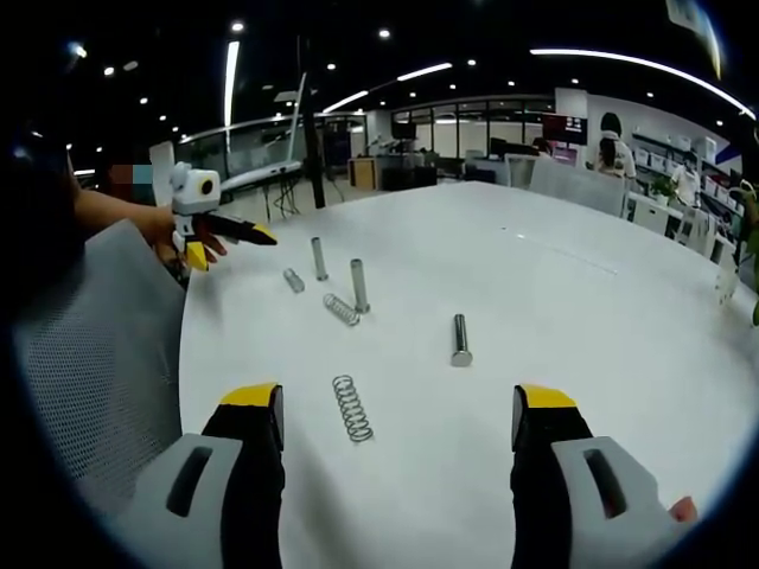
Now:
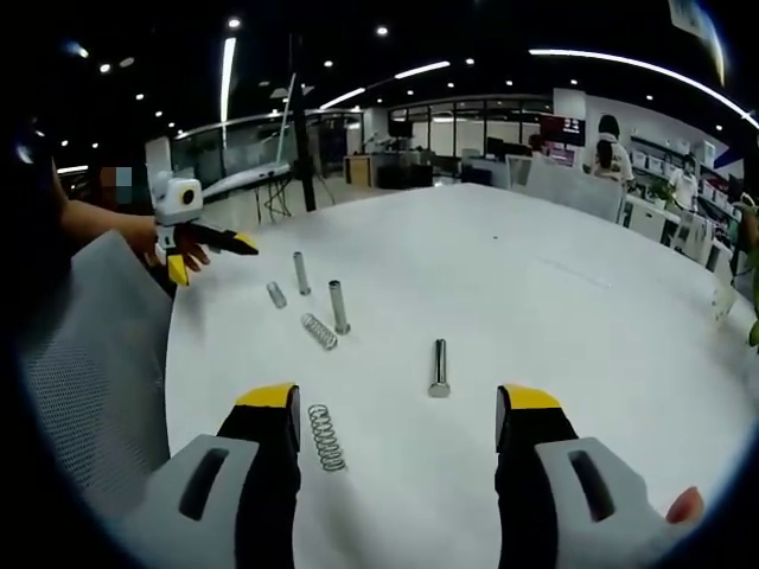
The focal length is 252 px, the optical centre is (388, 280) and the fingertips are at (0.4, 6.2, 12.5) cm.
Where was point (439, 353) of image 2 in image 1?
[458, 327]
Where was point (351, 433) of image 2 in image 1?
[376, 403]
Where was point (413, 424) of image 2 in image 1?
[436, 393]
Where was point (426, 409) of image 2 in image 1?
[447, 378]
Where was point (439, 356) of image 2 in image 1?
[458, 329]
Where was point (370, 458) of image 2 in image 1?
[391, 432]
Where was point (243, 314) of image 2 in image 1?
[261, 300]
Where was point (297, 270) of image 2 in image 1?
[314, 256]
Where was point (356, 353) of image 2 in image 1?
[377, 331]
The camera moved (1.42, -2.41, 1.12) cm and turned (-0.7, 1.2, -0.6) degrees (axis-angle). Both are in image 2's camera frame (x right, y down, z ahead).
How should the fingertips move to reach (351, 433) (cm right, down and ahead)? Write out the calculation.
Same point in image 1: (376, 403)
Lens distortion: too large to triangulate
Estimated depth ~ 15.9 cm
Right of the camera ~ -2.7 cm
Down from the camera ~ 11.2 cm
Offset = (right, down, depth) - fingertips = (-2.7, 11.2, 15.9) - (0.4, 6.2, 12.5) = (-3.1, 5.0, 3.4) cm
Is that point where the fingertips would close? no
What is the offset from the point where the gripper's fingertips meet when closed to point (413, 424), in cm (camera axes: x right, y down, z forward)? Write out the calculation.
Same point in image 1: (436, 393)
Lens distortion: too large to triangulate
Estimated depth ~ 16.4 cm
Right of the camera ~ 1.8 cm
Down from the camera ~ 10.7 cm
Offset = (right, down, depth) - fingertips = (1.8, 10.7, 16.4) - (0.4, 6.2, 12.5) = (1.4, 4.5, 3.9) cm
Is that point where the fingertips would close? no
